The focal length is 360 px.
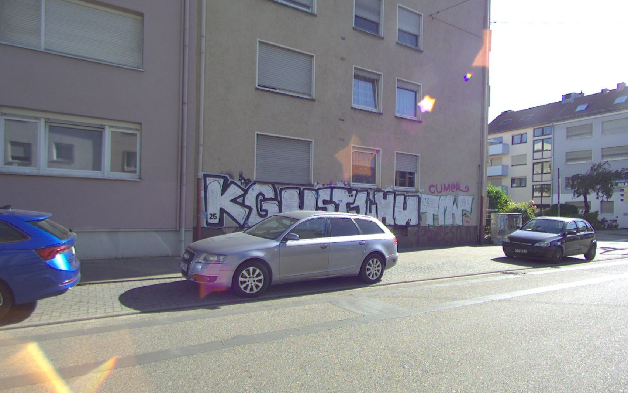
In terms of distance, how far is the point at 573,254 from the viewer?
1362 cm

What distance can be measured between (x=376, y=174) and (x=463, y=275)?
5.88 meters

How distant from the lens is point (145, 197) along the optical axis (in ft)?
30.8

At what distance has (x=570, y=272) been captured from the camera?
9675 mm

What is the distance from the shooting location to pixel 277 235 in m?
6.73

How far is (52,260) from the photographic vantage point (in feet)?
16.0

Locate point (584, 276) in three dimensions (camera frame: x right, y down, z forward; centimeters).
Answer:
(648, 186, 886)

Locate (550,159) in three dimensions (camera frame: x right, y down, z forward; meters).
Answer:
(28.74, -4.34, 45.33)

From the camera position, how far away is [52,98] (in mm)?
8397

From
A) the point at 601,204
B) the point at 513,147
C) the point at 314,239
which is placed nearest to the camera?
the point at 314,239

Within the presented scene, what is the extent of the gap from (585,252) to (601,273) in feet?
14.7

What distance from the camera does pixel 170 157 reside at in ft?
32.0

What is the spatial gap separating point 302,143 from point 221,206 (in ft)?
11.4

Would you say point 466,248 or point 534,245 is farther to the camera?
point 466,248

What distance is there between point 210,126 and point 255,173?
74.0 inches

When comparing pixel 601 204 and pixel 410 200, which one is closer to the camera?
pixel 410 200

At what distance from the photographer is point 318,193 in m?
12.4

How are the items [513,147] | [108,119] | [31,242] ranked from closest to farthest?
[31,242] → [108,119] → [513,147]

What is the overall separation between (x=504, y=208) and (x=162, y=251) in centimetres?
1659

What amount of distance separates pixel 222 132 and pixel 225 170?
3.42 ft

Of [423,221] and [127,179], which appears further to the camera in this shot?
[423,221]

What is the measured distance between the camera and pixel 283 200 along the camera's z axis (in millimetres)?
11660

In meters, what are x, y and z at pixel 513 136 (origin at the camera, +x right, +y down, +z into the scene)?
(26.73, -7.70, 49.91)
